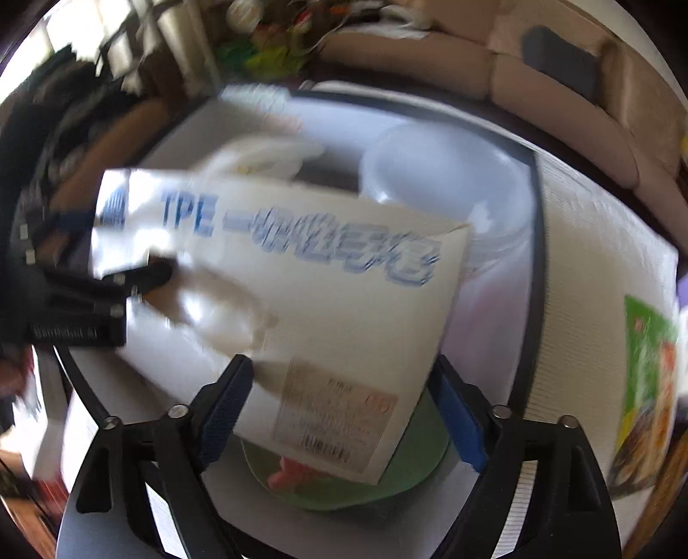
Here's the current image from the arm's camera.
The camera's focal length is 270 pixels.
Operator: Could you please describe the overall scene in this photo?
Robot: A white cardboard box with blue lettering sits tilted in a large, pale bin with a dark rim, alongside a translucent round container and a green item. Black robotic gripper parts are visible at the left and along the bottom edge. A brown cushioned sofa is in the background, and a colourful packet lies on the pale surface to the right.
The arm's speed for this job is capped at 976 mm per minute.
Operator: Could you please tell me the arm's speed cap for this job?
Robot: 976 mm per minute
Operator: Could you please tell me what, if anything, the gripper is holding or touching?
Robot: A black gripper on the left appears to be gripping the edge of a white box with blue lettering.
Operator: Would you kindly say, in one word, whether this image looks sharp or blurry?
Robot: Blurry
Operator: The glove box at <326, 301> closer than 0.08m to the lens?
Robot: no
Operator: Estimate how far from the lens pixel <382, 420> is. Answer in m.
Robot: 0.100m
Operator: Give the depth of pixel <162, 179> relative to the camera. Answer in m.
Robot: 0.123m
